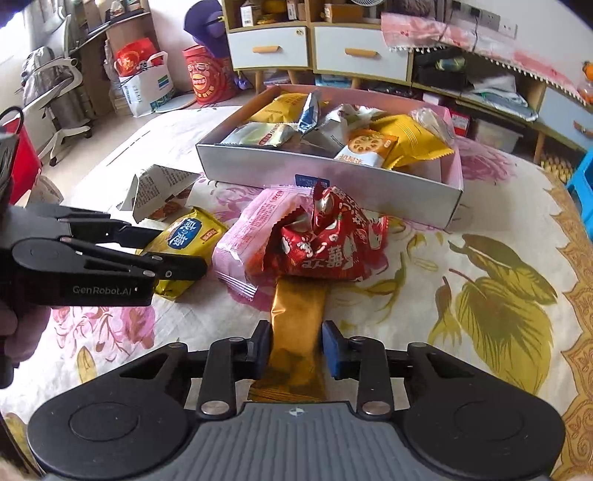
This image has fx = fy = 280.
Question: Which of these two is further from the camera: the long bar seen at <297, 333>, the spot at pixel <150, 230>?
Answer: Measured from the camera, the farther of the long bar seen at <297, 333> and the spot at pixel <150, 230> is the spot at pixel <150, 230>.

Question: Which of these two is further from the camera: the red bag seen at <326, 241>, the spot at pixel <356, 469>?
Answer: Measured from the camera, the farther of the red bag seen at <326, 241> and the spot at pixel <356, 469> is the red bag seen at <326, 241>.

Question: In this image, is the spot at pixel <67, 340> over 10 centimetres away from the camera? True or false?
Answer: true

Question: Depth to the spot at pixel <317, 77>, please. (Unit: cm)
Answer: The spot at pixel <317, 77> has a depth from the camera of 100.1 centimetres.

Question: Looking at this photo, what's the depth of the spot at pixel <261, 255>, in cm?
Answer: Looking through the camera, the spot at pixel <261, 255> is about 17.8 centimetres away.

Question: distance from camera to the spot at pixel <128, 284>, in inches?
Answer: The distance between the lens and the spot at pixel <128, 284> is 4.8 inches.

